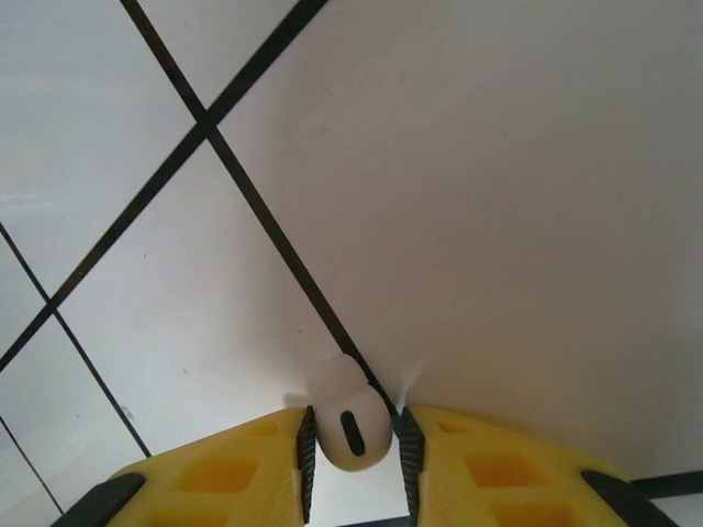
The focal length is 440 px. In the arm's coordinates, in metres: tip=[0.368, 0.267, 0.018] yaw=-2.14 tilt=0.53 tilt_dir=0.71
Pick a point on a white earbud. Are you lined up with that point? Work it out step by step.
White earbud: at (353, 419)
Where the gripper would land: (360, 428)
Gap right in the image ~ 0.002 m
Gap up in the image ~ 0.007 m
Image right, in the arm's axes = (cos(yaw), sin(yaw)) = (cos(-2.14), sin(-2.14)) = (-0.539, -0.842)
Image up, in the arm's axes = (-sin(yaw), cos(yaw)) = (0.842, -0.539)
Move = gap right * image right + gap up * image up = 0.002 * (-0.539, -0.842) + 0.007 * (0.842, -0.539) = (0.005, -0.005) m
Goal = tip + move = (0.368, 0.267) + (0.005, -0.005) = (0.373, 0.262) m
Length of the move = sqrt(0.005**2 + (-0.005)**2) = 0.007 m
Lined up (within 0.02 m)? 0.007 < 0.02, so yes
